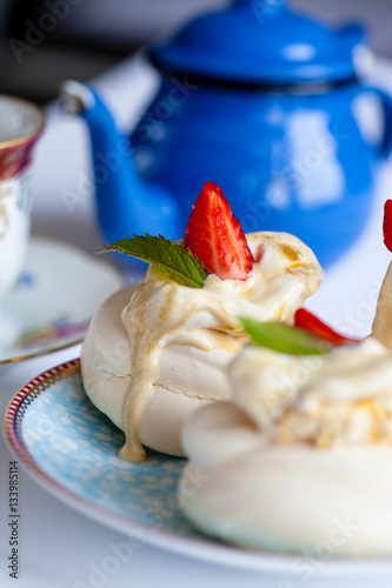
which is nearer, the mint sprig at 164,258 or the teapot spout mint sprig
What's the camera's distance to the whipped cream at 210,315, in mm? 432
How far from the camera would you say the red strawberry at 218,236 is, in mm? 449
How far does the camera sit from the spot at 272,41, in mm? 645
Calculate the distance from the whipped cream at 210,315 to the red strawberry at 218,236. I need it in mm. 33
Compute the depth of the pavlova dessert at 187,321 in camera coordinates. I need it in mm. 430
